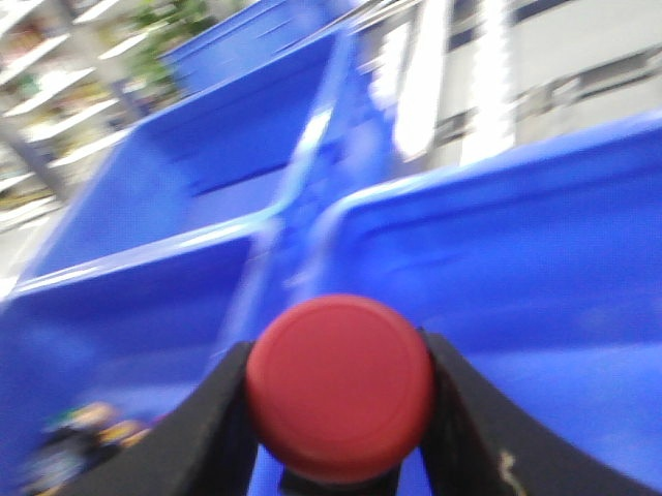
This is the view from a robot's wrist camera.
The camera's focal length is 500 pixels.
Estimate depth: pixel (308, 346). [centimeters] 9.8 centimeters
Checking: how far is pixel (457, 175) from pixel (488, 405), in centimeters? 27.1 centimeters
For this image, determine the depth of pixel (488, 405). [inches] 3.3 inches
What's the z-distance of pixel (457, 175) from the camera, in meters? 0.339 meters
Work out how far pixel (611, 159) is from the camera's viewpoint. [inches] 11.9 inches
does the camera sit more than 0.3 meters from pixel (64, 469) yes
